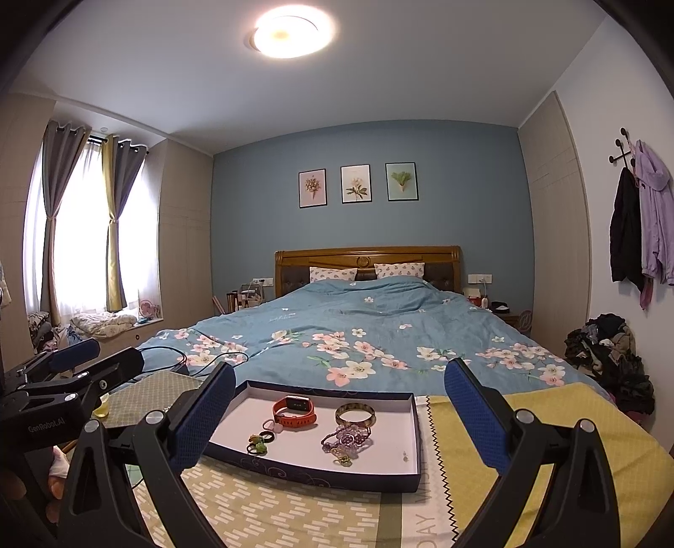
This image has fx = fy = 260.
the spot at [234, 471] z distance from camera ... 24 centimeters
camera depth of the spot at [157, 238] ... 208 centimeters
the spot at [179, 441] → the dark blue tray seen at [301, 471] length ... 22 centimeters
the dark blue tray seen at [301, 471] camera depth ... 23 centimeters
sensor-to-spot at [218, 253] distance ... 288 centimeters
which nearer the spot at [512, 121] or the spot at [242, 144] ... the spot at [512, 121]
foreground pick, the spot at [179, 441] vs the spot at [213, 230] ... the spot at [179, 441]
